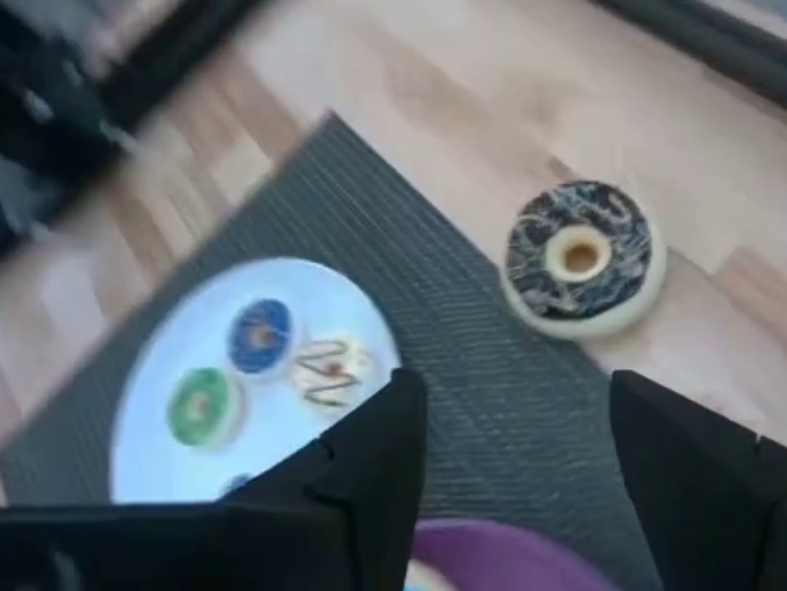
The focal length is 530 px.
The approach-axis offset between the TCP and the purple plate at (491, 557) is 8.9 centimeters.
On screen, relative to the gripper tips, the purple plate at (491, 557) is lower.
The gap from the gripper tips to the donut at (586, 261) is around 16.2 centimeters.
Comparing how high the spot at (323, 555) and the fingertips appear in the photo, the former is lower.
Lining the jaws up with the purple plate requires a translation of 0.2 centimeters to the left and 13.8 centimeters down.
